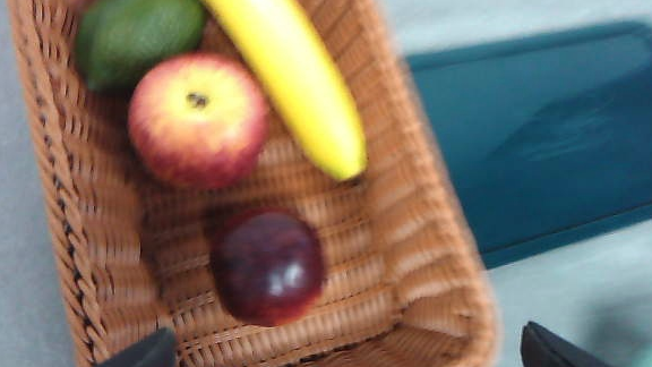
> So which is further, the wicker basket located at (432,318) or the red-and-yellow apple located at (197,118)?
wicker basket
> Determine the physical width of the red-and-yellow apple located at (197,118). Give it in cm. A rough figure will do. Leave out the unit.
7
> Quick check: the plum located at (268,266) wider than 3 cm? Write 1 for yes and 0 for no.
1
